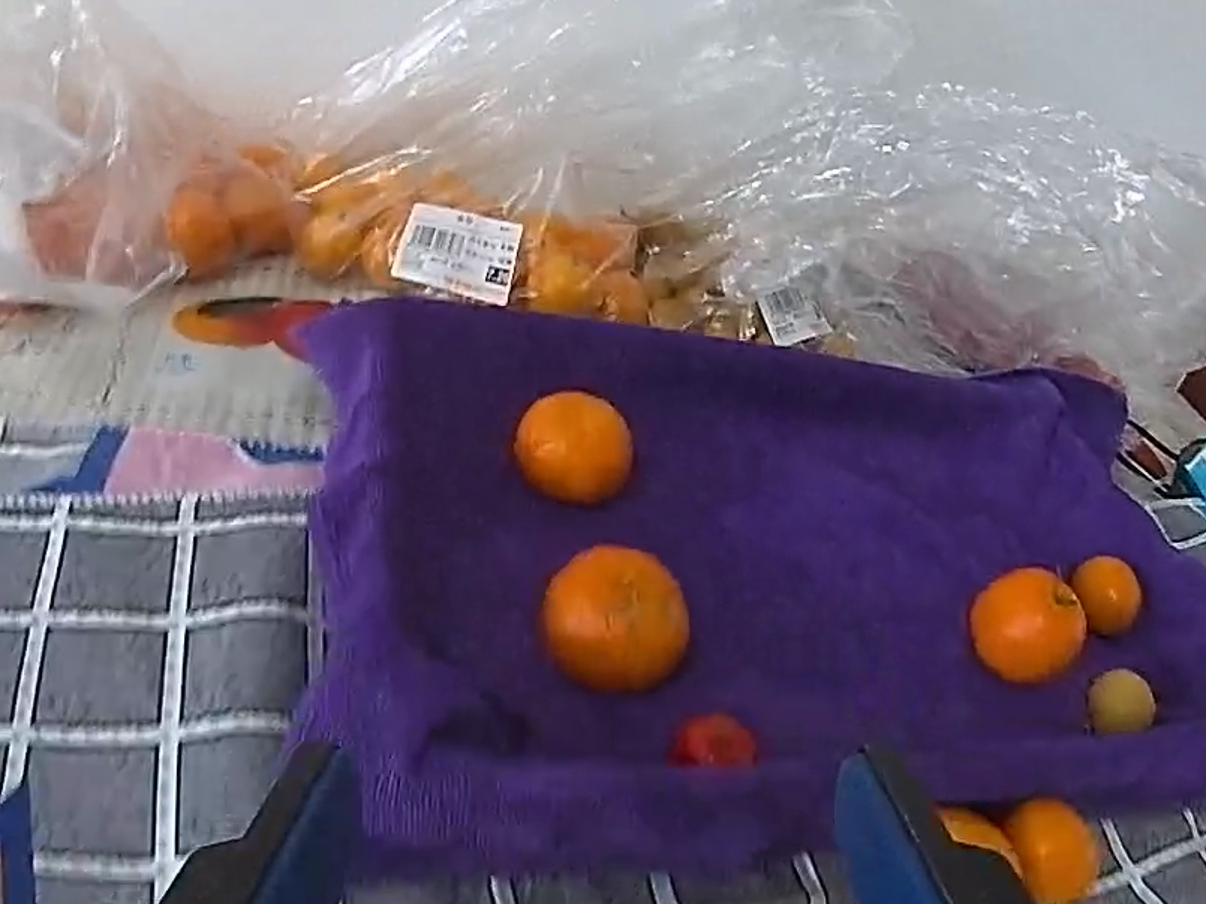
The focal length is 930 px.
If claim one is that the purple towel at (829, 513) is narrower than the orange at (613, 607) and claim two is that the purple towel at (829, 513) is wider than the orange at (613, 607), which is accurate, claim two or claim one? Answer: Claim two
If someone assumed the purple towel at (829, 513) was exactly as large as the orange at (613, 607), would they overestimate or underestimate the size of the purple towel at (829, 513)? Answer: Underestimate
